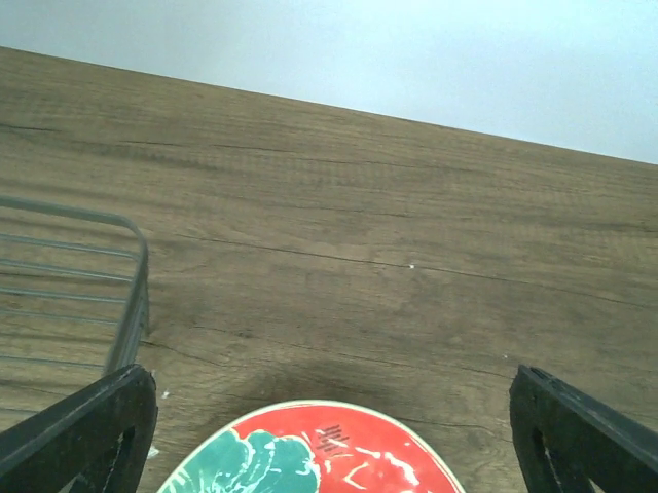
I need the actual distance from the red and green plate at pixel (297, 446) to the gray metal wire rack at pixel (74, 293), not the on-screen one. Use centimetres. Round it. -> 20 centimetres
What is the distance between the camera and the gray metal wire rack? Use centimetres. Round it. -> 30 centimetres
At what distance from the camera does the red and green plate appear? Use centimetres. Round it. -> 25 centimetres
